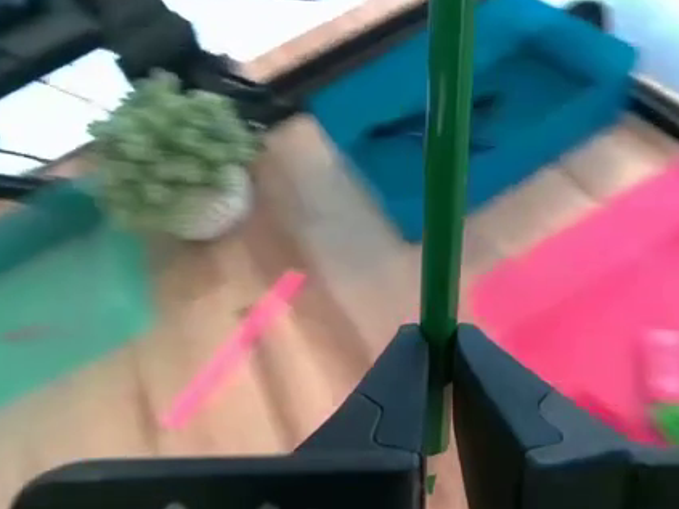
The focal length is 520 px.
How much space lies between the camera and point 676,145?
421 millimetres

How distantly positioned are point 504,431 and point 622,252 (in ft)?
1.21

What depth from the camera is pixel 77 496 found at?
37mm

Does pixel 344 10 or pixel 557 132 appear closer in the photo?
pixel 557 132

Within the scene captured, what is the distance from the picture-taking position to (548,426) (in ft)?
0.20

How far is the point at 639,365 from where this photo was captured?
327 millimetres

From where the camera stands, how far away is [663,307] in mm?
344

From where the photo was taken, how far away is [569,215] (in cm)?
41.5

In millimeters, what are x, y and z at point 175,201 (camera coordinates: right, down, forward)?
(-139, -45, 463)

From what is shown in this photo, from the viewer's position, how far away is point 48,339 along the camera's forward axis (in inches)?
18.58

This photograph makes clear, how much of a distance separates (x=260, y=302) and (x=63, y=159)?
16.28 inches

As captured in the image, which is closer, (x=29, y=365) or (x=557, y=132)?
(x=557, y=132)

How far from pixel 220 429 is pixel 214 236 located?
19.8cm

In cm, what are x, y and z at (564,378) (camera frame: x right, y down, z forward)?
(15.4, 8.4, 34.0)

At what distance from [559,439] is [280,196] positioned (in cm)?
49.9

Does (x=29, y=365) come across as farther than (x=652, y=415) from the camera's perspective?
Yes

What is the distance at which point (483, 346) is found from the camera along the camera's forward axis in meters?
0.09

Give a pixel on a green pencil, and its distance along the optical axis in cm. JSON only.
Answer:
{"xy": [443, 161], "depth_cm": 9.0}
